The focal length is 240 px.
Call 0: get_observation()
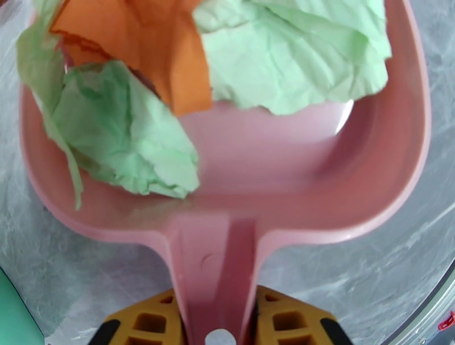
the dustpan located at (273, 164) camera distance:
9cm
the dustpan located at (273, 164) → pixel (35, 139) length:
9cm
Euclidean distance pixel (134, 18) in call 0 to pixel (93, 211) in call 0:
6cm
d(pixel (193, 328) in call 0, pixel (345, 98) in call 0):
9cm
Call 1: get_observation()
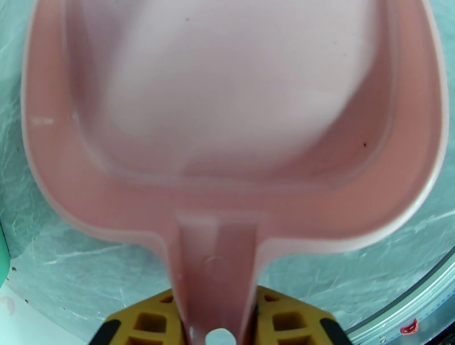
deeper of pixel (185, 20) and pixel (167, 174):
Pixel (167, 174)
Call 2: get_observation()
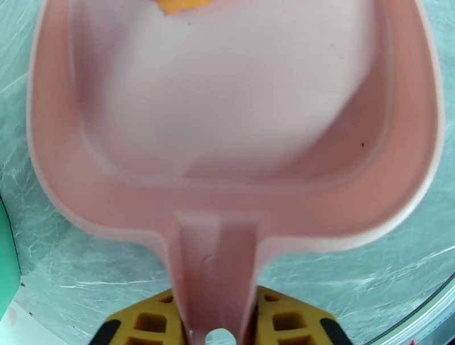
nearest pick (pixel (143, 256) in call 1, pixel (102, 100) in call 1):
Pixel (102, 100) in call 1
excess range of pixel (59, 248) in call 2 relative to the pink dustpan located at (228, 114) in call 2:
6cm
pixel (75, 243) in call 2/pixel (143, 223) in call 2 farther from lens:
Pixel (75, 243) in call 2
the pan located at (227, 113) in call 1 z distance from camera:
8cm
